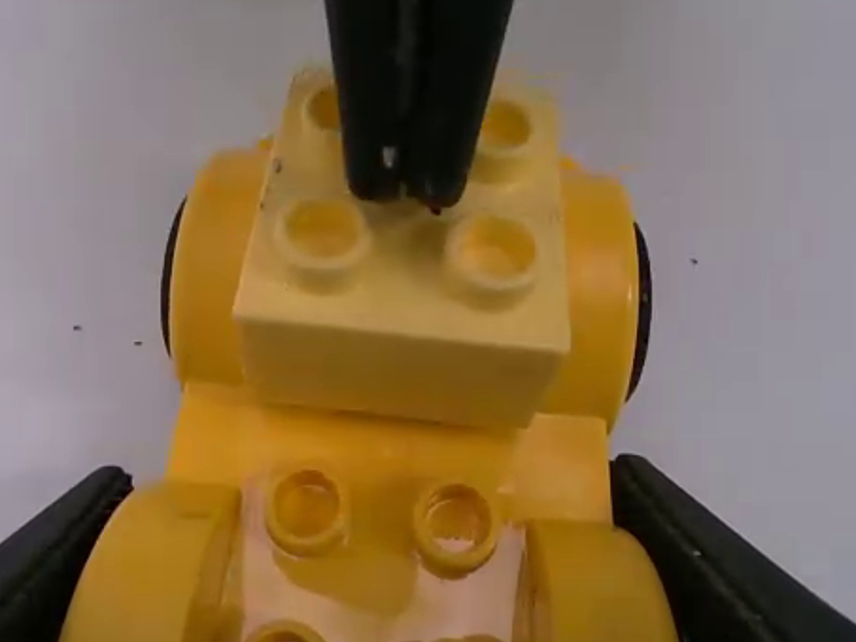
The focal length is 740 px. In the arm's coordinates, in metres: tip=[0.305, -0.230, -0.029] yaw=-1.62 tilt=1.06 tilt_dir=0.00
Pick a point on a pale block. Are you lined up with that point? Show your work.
Pale block: at (401, 361)
Where the gripper would land if lowered straight down: (365, 504)
Offset right in the image ≈ 0.007 m
Offset up in the image ≈ 0.005 m
Image right, in the arm's axes = (cos(yaw), sin(yaw)) = (cos(-1.62), sin(-1.62)) = (-0.049, -0.999)
Image up, in the arm's axes = (-sin(yaw), cos(yaw)) = (0.999, -0.049)
Move = offset right · image right + offset up · image up = 0.007 · (-0.049, -0.999) + 0.005 · (0.999, -0.049) = (0.005, -0.007) m
Goal = tip + move = (0.305, -0.230) + (0.005, -0.007) = (0.310, -0.237) m
Length of the move = √(0.005² + (-0.007)²) = 0.009 m
Lined up (within 0.02 m)? 0.009 < 0.02, so yes
